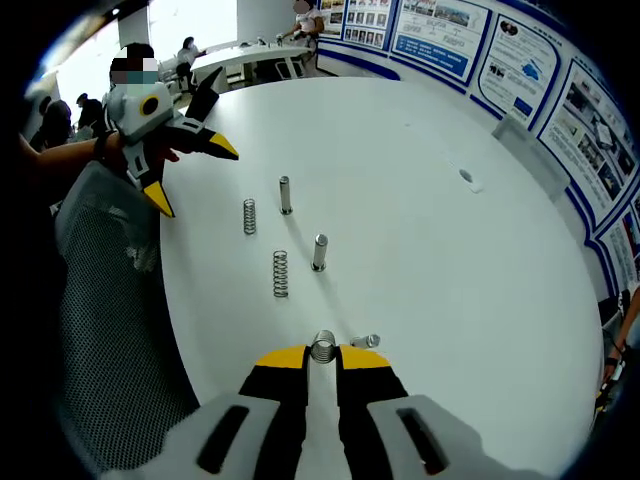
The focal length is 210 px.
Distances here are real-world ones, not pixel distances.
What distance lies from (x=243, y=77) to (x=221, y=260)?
4.152 m

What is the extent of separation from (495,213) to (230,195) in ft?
1.660

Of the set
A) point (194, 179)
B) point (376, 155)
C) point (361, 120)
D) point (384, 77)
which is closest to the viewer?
point (194, 179)

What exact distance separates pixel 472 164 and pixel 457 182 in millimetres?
147

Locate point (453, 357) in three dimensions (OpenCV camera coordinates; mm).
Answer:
(158, 135, 196)

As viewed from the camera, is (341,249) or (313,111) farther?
(313,111)

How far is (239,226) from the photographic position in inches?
10.39

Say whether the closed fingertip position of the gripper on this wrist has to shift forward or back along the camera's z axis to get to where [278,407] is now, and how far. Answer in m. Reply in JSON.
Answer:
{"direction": "back", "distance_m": 0.074}

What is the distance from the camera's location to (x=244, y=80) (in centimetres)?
264.2

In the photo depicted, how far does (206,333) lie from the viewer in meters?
0.192

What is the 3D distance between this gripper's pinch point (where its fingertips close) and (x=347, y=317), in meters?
0.095

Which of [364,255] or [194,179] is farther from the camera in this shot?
[194,179]

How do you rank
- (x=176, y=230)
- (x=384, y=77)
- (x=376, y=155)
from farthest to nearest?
(x=384, y=77) > (x=376, y=155) > (x=176, y=230)

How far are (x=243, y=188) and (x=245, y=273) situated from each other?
0.141 m

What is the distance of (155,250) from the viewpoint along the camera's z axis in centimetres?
24.2

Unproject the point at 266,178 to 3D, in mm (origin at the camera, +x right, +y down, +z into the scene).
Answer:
(-90, -108, 313)

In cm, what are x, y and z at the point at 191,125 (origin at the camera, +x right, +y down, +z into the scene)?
(-17.6, -16.2, 20.6)

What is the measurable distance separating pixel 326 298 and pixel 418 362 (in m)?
0.130

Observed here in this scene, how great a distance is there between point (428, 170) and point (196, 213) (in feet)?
1.388

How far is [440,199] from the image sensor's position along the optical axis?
327 mm

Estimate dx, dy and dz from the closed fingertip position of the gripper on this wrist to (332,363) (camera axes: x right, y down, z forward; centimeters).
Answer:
(0.5, 5.6, 6.5)

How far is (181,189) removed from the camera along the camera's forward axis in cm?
29.2

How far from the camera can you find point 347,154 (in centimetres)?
36.0

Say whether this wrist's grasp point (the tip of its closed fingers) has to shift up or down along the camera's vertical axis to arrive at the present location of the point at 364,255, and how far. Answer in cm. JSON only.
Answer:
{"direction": "up", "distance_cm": 5.1}

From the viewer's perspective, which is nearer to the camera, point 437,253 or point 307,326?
point 307,326

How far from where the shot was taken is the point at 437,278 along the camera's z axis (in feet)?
0.816

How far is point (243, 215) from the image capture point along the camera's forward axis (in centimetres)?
26.6
